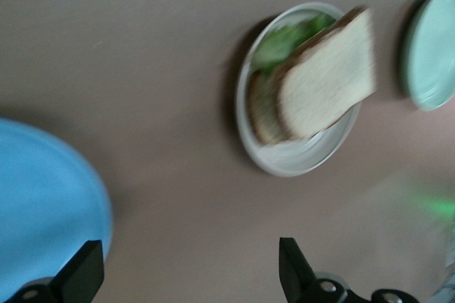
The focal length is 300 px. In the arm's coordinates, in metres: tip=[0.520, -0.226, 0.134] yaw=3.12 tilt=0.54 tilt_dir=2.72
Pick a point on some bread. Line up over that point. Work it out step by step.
Bread: pixel (326, 77)
Going straight down, the gripper lands at: (128, 160)
Error right in the picture ≈ 0.205 m
Error up in the picture ≈ 0.069 m
Picture right, in the arm's axes = (cos(yaw), sin(yaw)) = (cos(3.12), sin(3.12)) = (-1.000, 0.022)
Picture up, in the arm's axes = (-sin(yaw), cos(yaw)) = (-0.022, -1.000)
Move = error right * picture right + error up * picture up = 0.205 * (-1.000, 0.022) + 0.069 * (-0.022, -1.000) = (-0.207, -0.064) m
Goal = tip + move = (0.520, -0.226) + (-0.207, -0.064) = (0.313, -0.290) m
Distance to move = sqrt((-0.207)^2 + (-0.064)^2) = 0.217 m
Lined up to begin with (within 0.02 m)? 0.217 >= 0.02, so no
